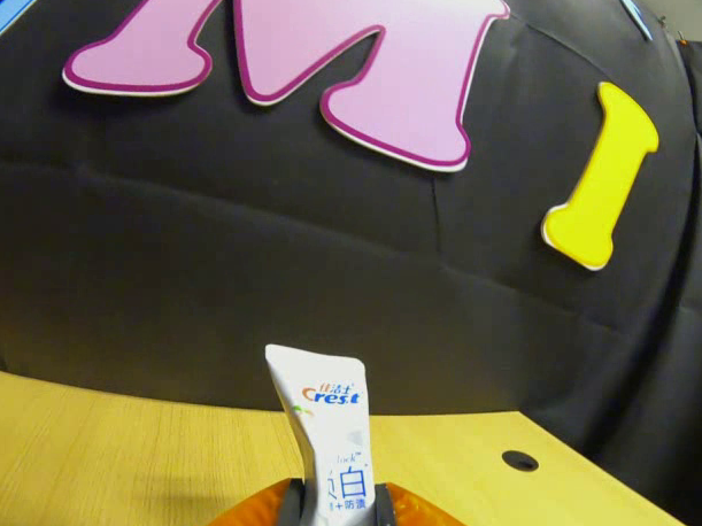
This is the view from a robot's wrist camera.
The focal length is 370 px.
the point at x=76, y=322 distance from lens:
0.279 m
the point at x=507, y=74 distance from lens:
0.320 m
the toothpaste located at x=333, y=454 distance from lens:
0.109 m
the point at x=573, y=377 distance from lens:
0.520 m
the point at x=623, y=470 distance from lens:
0.480 m
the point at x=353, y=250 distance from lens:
0.335 m
